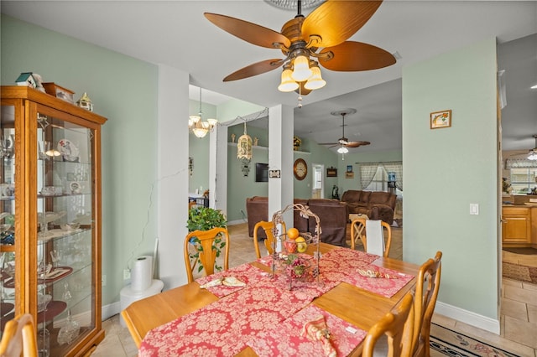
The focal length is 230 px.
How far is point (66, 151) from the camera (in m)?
1.862
